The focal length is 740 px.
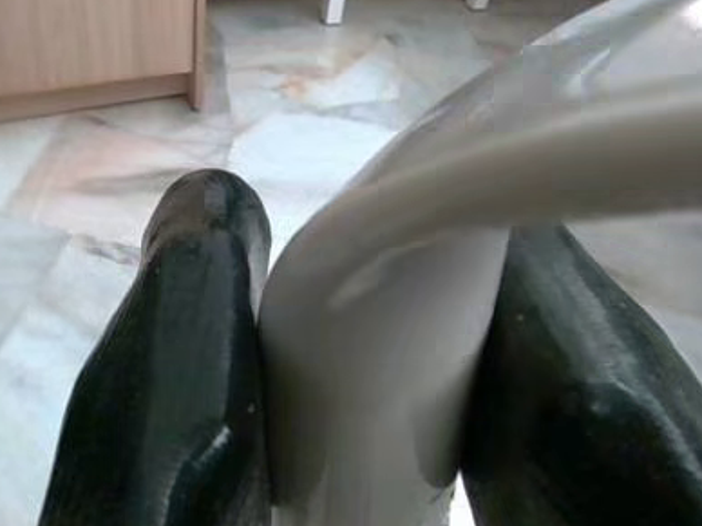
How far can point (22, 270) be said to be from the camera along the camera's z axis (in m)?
0.989

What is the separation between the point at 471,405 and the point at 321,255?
0.023 meters

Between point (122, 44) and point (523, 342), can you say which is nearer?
point (523, 342)

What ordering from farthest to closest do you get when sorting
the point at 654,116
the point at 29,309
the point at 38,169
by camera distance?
the point at 38,169 → the point at 29,309 → the point at 654,116

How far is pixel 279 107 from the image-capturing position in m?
1.363

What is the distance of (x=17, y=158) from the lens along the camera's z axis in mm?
1140

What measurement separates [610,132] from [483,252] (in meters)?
0.015

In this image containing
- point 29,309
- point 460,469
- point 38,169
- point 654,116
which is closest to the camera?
point 654,116

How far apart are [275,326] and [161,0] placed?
118.7 centimetres

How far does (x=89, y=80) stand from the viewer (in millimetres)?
1173

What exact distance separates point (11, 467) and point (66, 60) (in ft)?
2.159

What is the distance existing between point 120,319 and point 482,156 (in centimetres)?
3.8

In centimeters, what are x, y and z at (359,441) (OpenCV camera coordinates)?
(0.1, 1.7, 7.0)

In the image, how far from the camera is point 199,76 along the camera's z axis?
1260 mm

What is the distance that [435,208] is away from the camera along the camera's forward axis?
0.068 m

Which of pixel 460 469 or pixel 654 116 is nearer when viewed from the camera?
pixel 654 116

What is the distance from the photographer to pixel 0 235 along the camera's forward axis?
1.025 m

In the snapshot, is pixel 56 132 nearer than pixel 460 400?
No

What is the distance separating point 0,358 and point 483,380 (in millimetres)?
944

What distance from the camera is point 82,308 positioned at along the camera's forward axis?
38.09 inches

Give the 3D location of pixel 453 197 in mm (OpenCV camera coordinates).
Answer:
(9, -6, 68)

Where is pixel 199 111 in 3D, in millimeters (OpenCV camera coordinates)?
(-280, -282, 1313)

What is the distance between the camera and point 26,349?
90.5 centimetres
